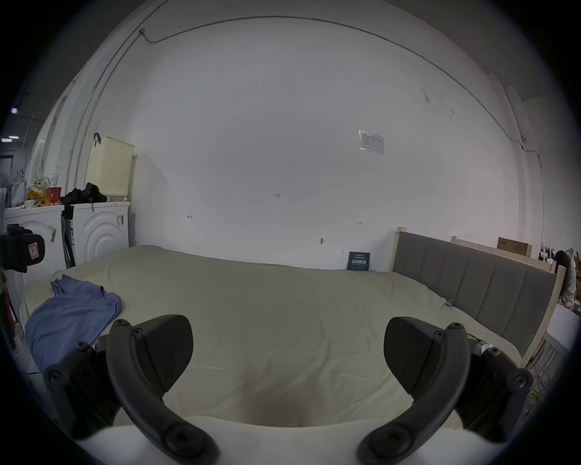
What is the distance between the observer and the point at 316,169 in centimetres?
113.2

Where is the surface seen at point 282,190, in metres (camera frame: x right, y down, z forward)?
(-0.053, -0.286, 1.143)

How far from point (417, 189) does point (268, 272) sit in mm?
1349

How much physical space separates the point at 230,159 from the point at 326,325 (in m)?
1.16

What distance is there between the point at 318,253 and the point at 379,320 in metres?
0.71

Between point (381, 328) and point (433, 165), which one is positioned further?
point (433, 165)

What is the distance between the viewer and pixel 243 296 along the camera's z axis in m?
0.66

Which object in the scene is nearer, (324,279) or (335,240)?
(324,279)

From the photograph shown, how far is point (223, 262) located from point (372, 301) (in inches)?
34.82

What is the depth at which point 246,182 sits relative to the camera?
3.699 ft

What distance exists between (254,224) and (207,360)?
93.3 centimetres

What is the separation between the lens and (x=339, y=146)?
43.89 inches

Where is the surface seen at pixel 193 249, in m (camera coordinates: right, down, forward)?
(-0.740, 0.126, 1.172)

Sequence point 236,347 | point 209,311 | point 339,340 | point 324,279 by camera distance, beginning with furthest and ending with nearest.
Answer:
point 324,279 → point 209,311 → point 339,340 → point 236,347

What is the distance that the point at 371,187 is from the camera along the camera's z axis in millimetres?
1158

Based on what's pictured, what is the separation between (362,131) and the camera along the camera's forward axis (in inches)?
43.33

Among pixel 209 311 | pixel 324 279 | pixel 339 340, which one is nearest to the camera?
pixel 339 340

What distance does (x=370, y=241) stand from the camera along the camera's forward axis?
1.21m

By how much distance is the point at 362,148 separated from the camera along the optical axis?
3.673ft

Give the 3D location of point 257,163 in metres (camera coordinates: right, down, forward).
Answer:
(-0.229, -0.479, 1.113)

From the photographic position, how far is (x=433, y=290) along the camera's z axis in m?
0.67

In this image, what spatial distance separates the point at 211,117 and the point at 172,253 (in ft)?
3.52

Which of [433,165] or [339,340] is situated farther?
[433,165]
